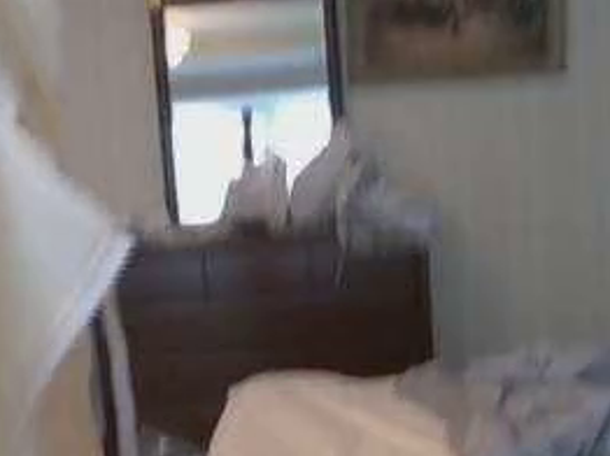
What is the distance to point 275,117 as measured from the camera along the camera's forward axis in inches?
135.25

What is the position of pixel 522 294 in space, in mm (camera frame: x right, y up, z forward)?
(800, -254, 3483)

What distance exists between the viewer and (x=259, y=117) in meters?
3.434

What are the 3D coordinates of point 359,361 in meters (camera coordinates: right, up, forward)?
(0.178, -0.446, 3.035)

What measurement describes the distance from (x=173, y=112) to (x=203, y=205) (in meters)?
0.357

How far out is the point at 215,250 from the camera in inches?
119.20

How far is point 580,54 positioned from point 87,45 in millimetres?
1789

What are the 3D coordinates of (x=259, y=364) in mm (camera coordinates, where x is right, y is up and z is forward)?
(-152, -455, 3027)

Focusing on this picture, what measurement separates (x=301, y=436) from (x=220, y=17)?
2.406m

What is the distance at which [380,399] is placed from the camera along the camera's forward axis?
151.6 centimetres

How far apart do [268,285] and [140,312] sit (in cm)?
43.6

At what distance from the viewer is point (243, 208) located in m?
3.168

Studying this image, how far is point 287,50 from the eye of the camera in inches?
135.24

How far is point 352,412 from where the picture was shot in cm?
142.1

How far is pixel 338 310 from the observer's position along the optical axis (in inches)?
119.35

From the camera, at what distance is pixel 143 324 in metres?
3.023
